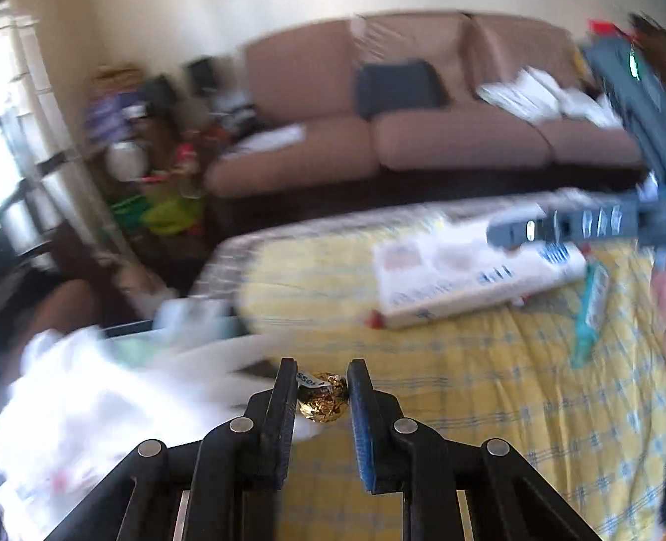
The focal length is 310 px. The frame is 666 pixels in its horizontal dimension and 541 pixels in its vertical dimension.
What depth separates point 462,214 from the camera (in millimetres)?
500

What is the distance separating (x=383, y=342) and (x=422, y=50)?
134.7 cm

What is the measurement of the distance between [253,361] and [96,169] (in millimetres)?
1844

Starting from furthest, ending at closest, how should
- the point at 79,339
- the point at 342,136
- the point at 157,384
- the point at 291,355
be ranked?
1. the point at 342,136
2. the point at 291,355
3. the point at 79,339
4. the point at 157,384

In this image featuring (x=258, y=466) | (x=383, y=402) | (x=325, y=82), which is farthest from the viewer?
(x=325, y=82)

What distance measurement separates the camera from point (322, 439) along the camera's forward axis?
0.864 feet

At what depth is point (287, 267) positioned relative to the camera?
1.582 ft

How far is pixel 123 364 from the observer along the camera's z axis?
0.17 meters

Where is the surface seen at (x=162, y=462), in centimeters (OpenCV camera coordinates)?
(-4.2, 4.8, 5.6)

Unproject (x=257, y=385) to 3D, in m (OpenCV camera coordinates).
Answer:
(-0.047, 0.072, 0.178)

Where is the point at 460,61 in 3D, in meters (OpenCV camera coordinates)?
(0.600, -0.982, 1.092)

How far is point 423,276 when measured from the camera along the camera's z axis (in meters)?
0.35

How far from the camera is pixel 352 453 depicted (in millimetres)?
246

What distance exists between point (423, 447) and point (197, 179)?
1263mm

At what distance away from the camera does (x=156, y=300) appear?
3.497 feet

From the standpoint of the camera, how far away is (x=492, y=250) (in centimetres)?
34.8

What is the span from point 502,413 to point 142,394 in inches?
11.93

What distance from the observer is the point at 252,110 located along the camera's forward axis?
1.39 m

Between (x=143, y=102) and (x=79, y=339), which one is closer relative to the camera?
(x=79, y=339)

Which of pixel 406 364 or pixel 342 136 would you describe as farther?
pixel 342 136

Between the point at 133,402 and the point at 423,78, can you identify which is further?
the point at 423,78

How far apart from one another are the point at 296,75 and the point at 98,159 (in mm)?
1200

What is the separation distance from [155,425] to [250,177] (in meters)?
0.98
